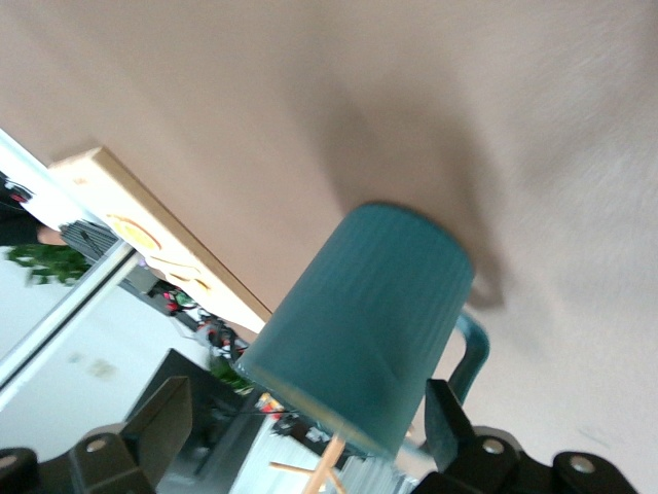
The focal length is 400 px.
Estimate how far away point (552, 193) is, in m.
0.135
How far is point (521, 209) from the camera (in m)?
0.148
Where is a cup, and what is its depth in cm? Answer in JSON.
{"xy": [366, 329], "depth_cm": 15.7}
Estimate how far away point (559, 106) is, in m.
0.111
